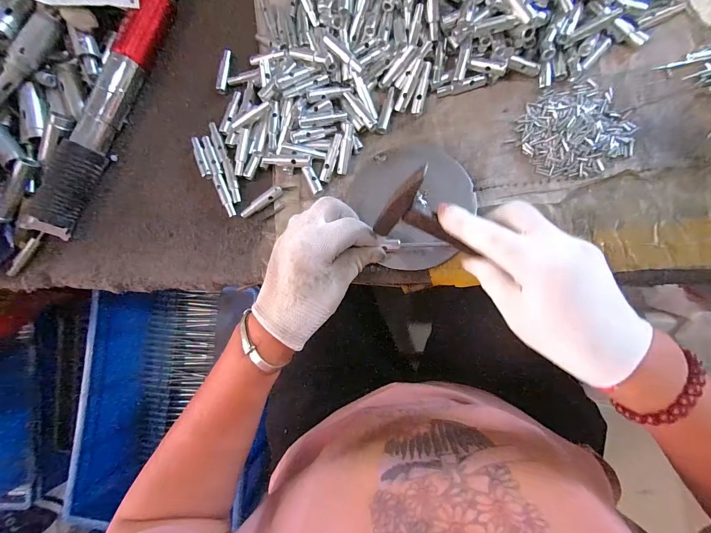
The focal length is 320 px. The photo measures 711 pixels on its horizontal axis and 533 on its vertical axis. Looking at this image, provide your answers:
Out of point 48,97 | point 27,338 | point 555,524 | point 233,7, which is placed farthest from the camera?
point 27,338

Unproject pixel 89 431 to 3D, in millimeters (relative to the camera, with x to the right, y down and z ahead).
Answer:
(-451, 281, 547)

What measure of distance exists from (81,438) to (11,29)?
22.91 inches

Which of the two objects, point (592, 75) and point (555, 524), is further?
point (592, 75)

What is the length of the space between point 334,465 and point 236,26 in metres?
0.53

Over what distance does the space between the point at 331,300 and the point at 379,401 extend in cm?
15.7

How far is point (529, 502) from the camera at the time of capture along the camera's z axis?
217mm

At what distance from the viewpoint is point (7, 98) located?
355 mm

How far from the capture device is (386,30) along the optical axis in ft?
1.08

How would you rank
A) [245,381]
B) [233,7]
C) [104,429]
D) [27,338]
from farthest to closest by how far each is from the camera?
[27,338] → [104,429] → [233,7] → [245,381]

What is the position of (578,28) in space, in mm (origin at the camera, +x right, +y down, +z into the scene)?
(216, -231, 312)

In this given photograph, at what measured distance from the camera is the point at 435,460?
0.26m

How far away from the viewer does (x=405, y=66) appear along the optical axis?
1.102 feet

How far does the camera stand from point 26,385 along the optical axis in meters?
0.66

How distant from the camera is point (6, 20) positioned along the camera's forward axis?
34.3 cm

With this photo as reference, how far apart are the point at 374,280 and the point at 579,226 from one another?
0.667 feet

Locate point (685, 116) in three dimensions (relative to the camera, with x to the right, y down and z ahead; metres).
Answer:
(0.318, -0.144, 0.310)

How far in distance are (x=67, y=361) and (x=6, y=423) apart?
0.14 metres

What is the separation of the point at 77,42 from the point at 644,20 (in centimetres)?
59.4

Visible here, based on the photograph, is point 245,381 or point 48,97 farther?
point 48,97

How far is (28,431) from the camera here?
2.184ft

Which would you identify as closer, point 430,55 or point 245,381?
point 245,381

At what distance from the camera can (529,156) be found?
32.1 centimetres
